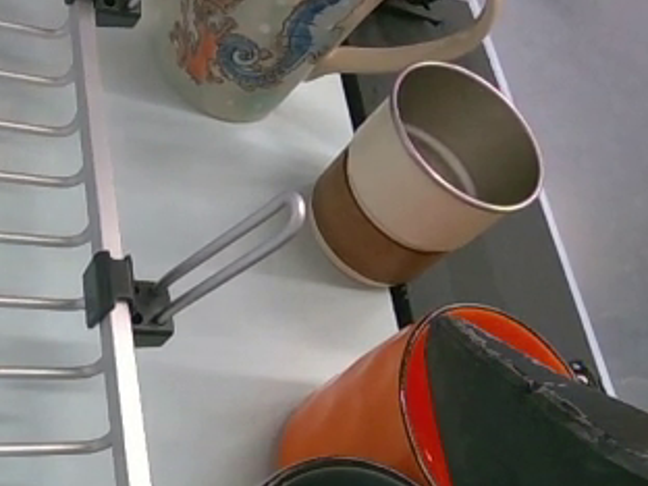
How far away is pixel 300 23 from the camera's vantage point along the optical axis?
34.7 cm

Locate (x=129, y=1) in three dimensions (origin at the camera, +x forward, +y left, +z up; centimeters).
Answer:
(30.4, 7.4, 9.3)

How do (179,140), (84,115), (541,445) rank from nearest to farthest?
(541,445), (84,115), (179,140)

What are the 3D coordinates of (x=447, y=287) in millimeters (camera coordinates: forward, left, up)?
(424, -61, -23)

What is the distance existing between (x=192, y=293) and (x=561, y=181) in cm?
35.5

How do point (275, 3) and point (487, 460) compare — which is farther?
point (275, 3)

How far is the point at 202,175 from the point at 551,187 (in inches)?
9.74

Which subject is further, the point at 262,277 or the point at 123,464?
the point at 262,277

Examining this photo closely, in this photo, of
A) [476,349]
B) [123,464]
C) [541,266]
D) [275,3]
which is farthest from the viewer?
[541,266]

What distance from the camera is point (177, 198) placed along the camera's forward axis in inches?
14.15

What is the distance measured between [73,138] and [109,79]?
43 millimetres

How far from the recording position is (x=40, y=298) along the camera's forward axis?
28.5 centimetres

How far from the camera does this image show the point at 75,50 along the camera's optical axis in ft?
0.930

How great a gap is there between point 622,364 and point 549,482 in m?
0.393

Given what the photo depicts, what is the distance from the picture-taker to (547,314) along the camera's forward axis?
454 mm

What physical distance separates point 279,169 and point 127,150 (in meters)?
0.082

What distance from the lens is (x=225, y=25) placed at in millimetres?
354

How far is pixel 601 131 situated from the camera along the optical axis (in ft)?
1.972

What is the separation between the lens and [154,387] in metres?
0.305

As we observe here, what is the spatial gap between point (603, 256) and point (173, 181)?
284mm

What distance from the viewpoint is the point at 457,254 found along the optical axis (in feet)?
1.446

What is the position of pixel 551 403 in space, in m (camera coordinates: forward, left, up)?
(0.106, -0.028, -0.020)
